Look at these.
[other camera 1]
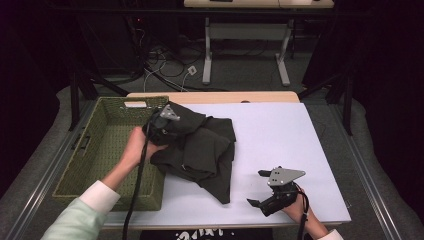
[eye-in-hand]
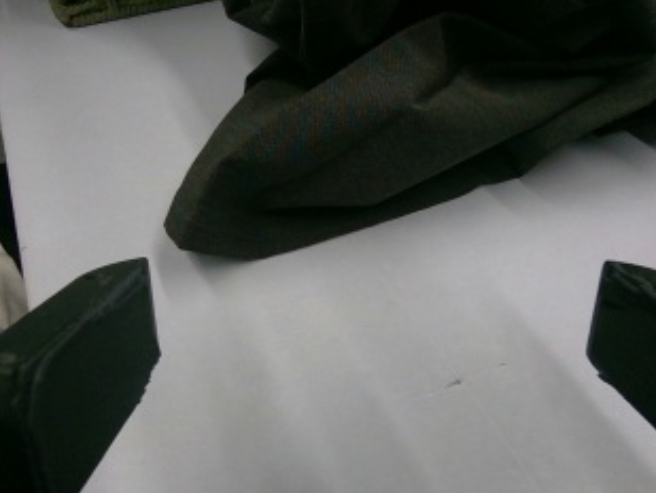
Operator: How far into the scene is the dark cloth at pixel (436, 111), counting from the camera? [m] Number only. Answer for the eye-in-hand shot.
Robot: 0.176
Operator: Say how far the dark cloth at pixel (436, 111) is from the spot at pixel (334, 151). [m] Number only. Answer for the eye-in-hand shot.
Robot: 0.043
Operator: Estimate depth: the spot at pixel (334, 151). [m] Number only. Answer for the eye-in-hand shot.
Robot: 0.172
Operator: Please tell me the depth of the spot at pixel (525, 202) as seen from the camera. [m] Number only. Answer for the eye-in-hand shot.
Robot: 0.200
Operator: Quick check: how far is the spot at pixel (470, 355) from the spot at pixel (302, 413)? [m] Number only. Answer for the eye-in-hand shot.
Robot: 0.059
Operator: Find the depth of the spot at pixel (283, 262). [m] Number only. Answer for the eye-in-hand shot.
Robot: 0.177
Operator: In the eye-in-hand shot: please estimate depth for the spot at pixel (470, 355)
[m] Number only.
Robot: 0.155
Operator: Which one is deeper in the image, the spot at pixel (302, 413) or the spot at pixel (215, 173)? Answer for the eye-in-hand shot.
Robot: spot at pixel (215, 173)
